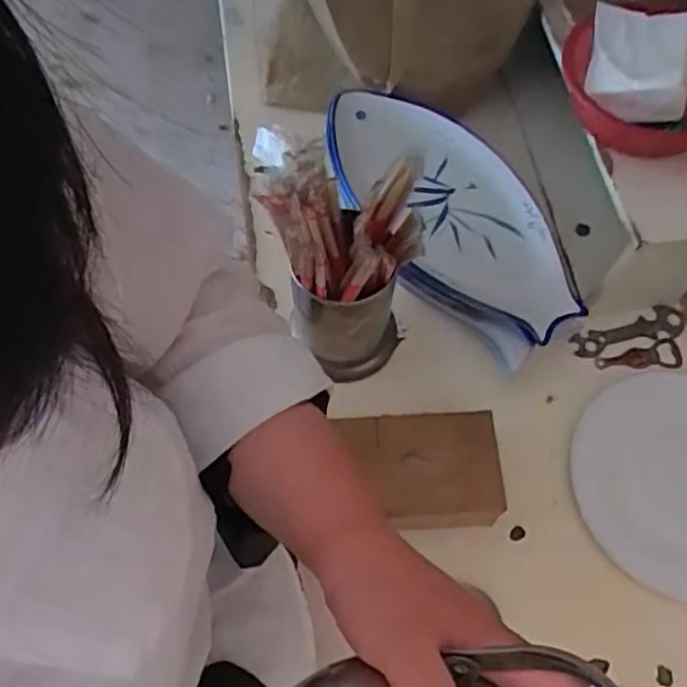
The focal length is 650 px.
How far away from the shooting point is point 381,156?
0.797m

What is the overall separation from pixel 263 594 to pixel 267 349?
0.194 m

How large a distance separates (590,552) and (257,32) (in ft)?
2.319

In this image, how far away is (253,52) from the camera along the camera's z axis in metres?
0.839

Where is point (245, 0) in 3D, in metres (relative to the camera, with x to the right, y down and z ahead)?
(-0.120, -0.418, 0.797)

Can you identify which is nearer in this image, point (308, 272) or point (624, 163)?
point (308, 272)

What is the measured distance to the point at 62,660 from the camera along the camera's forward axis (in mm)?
214

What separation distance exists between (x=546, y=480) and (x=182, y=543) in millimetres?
486

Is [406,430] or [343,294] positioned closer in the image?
[343,294]

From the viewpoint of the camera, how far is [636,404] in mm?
680

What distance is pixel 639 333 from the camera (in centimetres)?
73.3

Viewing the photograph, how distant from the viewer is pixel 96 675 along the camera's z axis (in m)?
0.225

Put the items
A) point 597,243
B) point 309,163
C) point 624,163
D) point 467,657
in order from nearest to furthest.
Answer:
point 467,657 → point 309,163 → point 624,163 → point 597,243

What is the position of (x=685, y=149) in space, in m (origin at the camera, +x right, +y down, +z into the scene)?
(0.345, -0.195, 0.660)

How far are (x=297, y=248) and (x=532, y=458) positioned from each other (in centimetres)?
35.0

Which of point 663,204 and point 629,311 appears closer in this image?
point 663,204

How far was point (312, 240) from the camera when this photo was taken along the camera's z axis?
50.5 centimetres

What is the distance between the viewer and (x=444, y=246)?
28.42 inches

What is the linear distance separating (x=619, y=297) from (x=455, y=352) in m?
0.186

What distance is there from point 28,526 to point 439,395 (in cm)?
57.9

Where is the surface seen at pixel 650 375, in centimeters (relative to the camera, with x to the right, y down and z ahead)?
(33.1, 3.4, 70.6)

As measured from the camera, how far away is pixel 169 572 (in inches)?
10.20

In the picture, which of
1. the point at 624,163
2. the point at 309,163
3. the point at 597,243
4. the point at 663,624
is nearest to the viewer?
the point at 309,163
